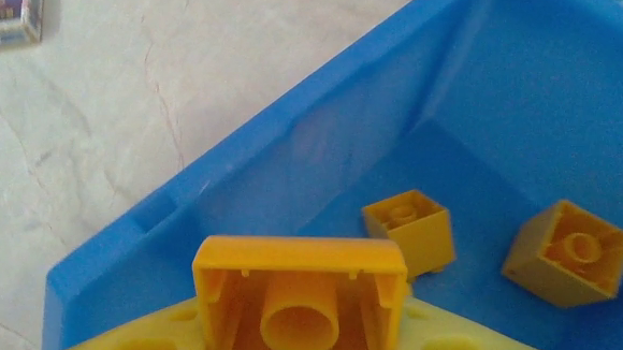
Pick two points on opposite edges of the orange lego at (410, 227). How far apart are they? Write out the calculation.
True size ≈ 4.2 cm
Endpoints: (399, 194), (425, 272)
Size in the image = √((425 - 399)² + (272 - 194)²) = 82 px
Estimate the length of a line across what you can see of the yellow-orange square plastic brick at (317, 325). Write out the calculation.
True size ≈ 3.0 cm
Endpoints: (203, 325), (397, 325)
Size in the image = 397 - 203 = 194 px
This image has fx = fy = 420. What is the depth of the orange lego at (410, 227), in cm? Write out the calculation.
Depth = focal length × true size / size in the image = 420 × 4.2 / 82 = 21.5 cm
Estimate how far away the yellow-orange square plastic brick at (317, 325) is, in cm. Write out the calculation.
Depth = focal length × true size / size in the image = 420 × 3.0 / 194 = 6.5 cm
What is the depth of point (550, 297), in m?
0.202
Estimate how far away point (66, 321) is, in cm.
11.7
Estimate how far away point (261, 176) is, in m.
0.146
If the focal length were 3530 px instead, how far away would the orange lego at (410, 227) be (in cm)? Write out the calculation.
Depth = focal length × true size / size in the image = 3530 × 4.2 / 82 = 180.8 cm
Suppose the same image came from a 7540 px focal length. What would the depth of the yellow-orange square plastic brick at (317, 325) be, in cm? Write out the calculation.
Depth = focal length × true size / size in the image = 7540 × 3.0 / 194 = 116.6 cm
